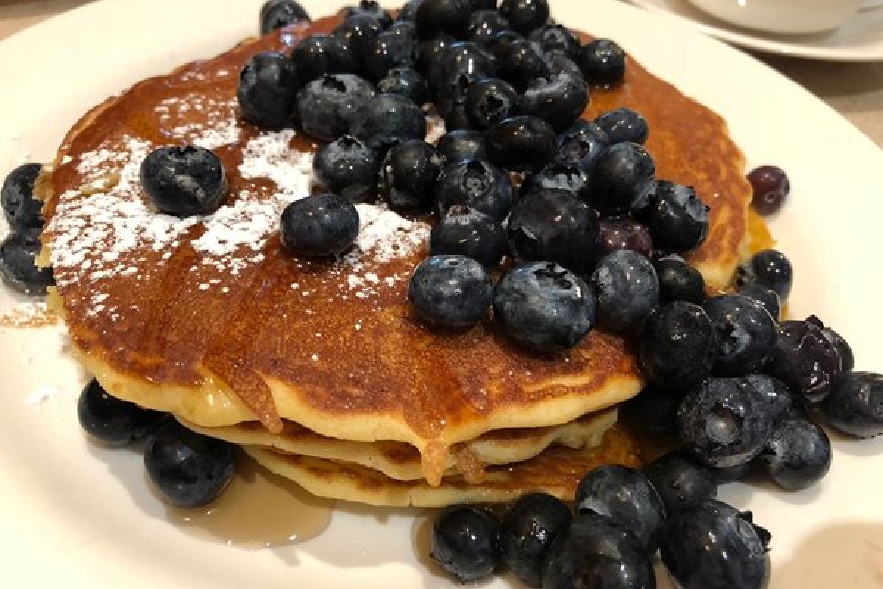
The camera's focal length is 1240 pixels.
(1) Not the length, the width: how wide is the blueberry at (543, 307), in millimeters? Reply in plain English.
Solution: Side to side, the width of the blueberry at (543, 307) is about 19mm.
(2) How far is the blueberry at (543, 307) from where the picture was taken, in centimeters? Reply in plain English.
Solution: The distance from the camera to the blueberry at (543, 307) is 22.1cm.
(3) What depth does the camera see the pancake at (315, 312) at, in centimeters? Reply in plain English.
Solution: The distance between the lens and the pancake at (315, 312) is 23.4cm.
